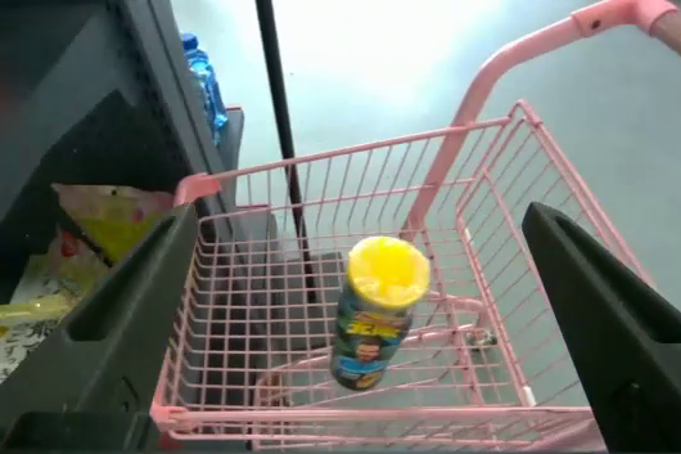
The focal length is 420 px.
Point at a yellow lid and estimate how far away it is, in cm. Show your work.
Location: (388, 268)
Edges: (348, 273), (428, 273)
Span in pixels = 428 - 348 = 80 px
Real span ~ 6.5 cm
Distance from the camera = focal length * real span / span in pixels = 420 * 6.5 / 80 = 34.1 cm
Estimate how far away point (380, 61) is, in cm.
216.1
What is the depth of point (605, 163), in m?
1.61
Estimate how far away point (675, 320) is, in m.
0.08
